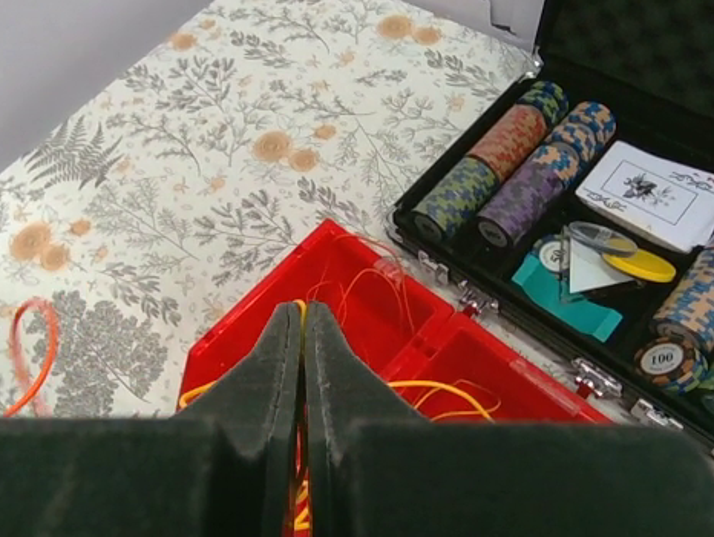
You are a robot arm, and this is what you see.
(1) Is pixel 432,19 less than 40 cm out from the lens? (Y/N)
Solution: N
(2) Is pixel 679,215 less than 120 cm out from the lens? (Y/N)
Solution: Y
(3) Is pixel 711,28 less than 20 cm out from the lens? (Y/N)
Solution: N
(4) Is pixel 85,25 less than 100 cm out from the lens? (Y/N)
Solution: Y
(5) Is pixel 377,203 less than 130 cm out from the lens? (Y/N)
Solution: Y
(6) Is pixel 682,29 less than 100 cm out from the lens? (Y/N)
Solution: Y
